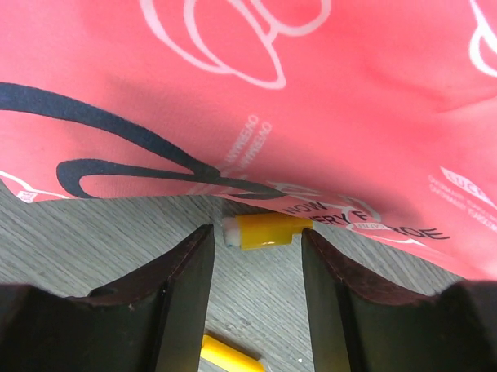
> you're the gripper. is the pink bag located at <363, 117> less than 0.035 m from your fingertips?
No
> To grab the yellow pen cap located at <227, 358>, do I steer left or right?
left
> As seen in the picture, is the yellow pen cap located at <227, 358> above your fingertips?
No
